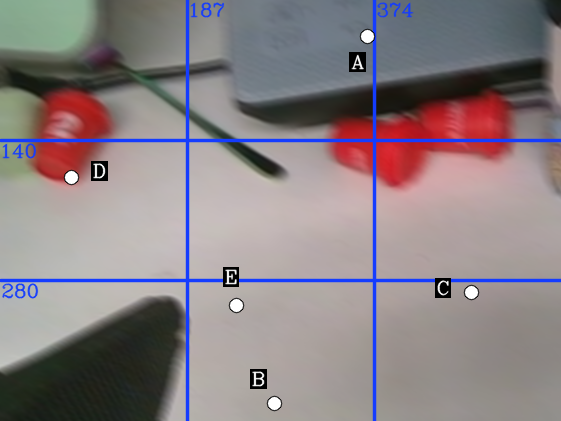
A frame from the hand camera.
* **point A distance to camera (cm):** 39.2
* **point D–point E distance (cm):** 13.2
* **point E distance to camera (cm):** 34.6
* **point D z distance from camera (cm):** 41.8
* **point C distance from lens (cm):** 32.8
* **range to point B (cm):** 30.9
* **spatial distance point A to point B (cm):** 19.8
